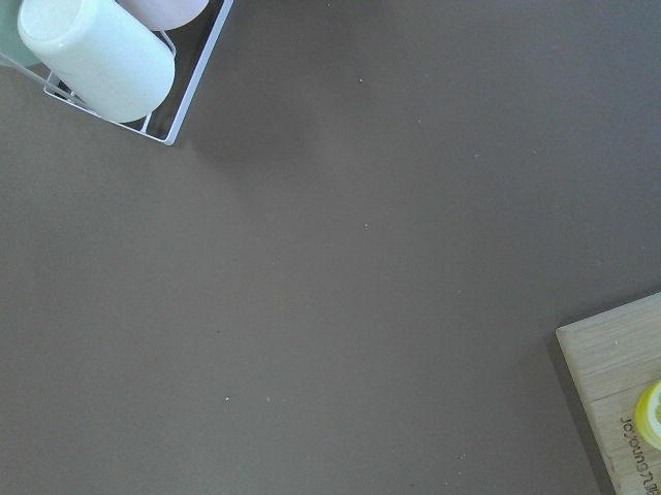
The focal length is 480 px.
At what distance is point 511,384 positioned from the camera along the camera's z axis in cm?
42.5

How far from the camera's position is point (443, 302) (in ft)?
1.416

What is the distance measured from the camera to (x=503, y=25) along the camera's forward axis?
43.7cm

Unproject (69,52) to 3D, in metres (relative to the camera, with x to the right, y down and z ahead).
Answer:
(-0.163, -0.124, 0.298)

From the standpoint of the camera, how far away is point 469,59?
1.437 ft

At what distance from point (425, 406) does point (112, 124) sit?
1.288 feet

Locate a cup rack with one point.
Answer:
[190, 97]

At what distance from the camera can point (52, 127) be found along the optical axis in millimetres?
461

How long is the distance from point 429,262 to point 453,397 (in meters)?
0.122

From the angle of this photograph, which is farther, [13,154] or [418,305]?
[13,154]

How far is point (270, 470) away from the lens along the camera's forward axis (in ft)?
1.430

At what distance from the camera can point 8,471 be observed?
0.452 metres

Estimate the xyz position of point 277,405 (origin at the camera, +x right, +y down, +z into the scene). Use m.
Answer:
(-0.049, 0.142, 0.438)

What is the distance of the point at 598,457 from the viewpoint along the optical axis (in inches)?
16.44

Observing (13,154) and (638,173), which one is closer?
(638,173)

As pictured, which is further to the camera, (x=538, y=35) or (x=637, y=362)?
(x=538, y=35)

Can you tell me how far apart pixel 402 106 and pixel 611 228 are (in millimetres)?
216

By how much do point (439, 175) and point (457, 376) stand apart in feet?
0.595
